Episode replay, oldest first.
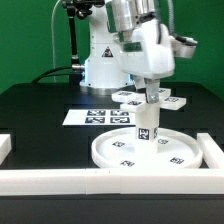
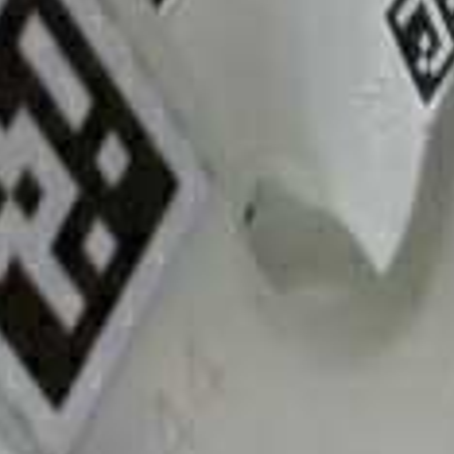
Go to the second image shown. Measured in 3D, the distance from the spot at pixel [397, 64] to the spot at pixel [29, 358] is 133 mm.
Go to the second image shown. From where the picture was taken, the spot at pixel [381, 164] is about 177 mm away.
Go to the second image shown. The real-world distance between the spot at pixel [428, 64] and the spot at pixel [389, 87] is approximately 12 mm.
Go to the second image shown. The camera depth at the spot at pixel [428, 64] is 174 mm.
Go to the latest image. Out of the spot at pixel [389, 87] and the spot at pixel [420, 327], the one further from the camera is the spot at pixel [389, 87].
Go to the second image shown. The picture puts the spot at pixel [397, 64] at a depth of 173 mm.
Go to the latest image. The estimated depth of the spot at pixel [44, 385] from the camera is 67 mm.
